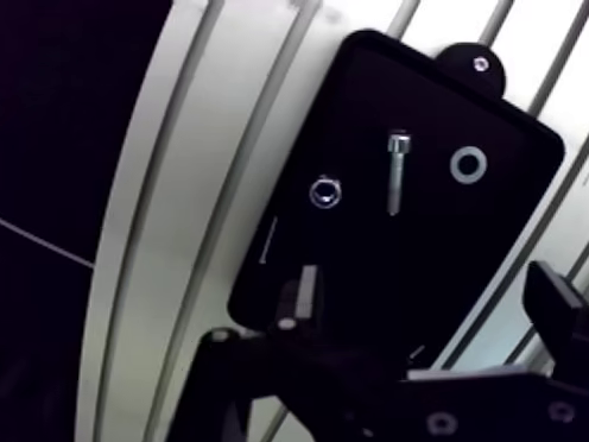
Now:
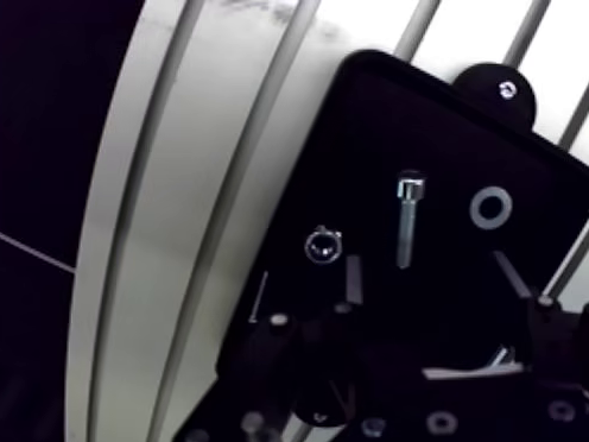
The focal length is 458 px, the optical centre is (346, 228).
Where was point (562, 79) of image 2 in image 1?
[529, 56]
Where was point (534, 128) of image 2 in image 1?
[504, 96]
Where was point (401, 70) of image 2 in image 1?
[393, 46]
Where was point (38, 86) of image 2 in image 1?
[47, 74]
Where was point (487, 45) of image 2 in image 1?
[464, 26]
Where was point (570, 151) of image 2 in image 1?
[538, 118]
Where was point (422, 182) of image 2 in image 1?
[408, 138]
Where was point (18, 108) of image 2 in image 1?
[26, 96]
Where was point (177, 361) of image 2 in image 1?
[192, 305]
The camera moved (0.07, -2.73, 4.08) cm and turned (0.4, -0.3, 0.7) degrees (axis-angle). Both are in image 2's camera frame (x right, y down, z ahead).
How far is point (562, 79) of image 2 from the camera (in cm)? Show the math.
Match in image 1: (529, 56)
Lens distortion: too large to triangulate
Estimated depth ≈ 20.7 cm
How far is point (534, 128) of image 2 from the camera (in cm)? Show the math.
Match in image 1: (504, 96)
Lens distortion: too large to triangulate
Estimated depth ≈ 21.8 cm
